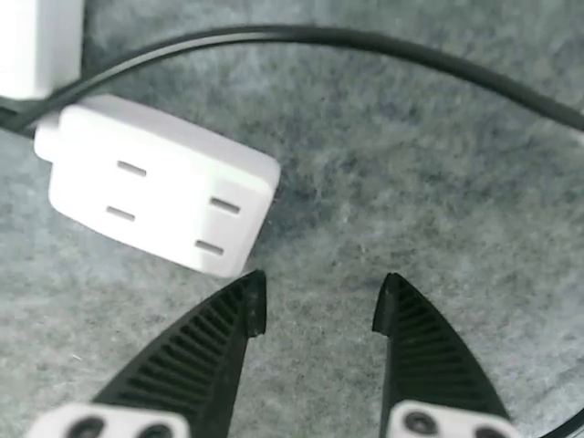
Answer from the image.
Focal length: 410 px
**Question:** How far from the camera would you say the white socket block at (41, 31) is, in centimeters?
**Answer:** Roughly 7.9 cm.

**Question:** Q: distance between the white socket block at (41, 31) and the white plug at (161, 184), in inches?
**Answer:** Somewhere around 1.4 in.

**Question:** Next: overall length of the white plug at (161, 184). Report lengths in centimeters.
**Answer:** close to 5.7 cm

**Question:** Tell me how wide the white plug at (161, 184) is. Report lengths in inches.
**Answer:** Around 1.3 in across.

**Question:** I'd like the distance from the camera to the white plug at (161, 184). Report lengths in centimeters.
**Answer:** Maybe 9.3 cm.

